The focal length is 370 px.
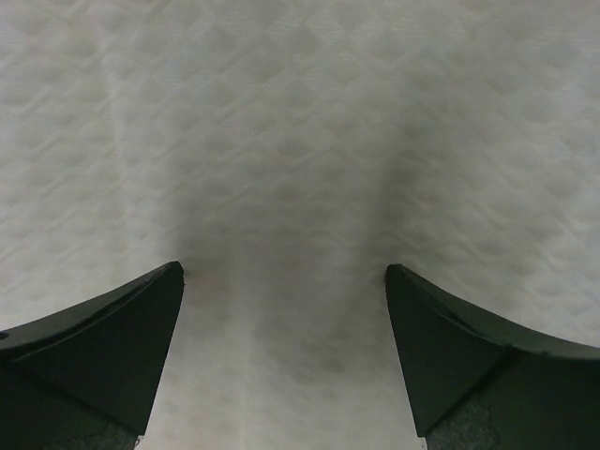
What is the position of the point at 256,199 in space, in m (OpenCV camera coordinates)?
(-0.016, -0.011, 0.141)

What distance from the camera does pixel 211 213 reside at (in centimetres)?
14.3

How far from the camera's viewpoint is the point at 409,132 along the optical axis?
13.4cm

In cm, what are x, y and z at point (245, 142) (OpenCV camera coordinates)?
(-1.9, -3.2, 13.4)

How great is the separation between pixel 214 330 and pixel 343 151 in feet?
0.31

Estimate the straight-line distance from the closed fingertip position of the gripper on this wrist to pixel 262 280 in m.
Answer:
0.01

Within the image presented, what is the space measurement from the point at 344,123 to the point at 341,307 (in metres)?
0.07

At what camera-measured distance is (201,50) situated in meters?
0.13

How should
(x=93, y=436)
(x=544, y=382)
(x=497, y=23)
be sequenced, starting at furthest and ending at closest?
1. (x=497, y=23)
2. (x=93, y=436)
3. (x=544, y=382)

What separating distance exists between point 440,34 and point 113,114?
0.393 ft

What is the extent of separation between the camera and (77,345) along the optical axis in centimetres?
8.0

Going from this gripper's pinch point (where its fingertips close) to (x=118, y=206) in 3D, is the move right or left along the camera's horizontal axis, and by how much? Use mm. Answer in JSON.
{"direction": "left", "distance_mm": 67}

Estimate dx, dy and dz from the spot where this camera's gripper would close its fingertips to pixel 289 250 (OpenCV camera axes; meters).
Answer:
(0.001, -0.008, -0.001)

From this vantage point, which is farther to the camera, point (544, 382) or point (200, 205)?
point (200, 205)

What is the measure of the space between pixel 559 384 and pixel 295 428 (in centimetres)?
14.4

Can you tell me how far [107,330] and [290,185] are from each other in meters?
0.08

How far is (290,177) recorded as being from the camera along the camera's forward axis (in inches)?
5.40

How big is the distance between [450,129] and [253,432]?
0.516 ft

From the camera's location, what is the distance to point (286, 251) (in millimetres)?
149

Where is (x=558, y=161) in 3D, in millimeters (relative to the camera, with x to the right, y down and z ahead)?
(92, -24, 129)

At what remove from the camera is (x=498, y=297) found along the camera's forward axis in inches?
5.79

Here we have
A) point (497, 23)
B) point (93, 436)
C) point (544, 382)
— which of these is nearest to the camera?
point (544, 382)

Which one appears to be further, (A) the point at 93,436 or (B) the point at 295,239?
(B) the point at 295,239

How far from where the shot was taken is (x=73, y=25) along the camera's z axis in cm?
12.8

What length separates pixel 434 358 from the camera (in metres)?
0.10

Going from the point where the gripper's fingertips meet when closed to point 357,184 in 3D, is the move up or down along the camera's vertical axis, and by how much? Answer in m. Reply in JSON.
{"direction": "up", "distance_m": 0.034}

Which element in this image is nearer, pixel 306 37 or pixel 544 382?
pixel 544 382
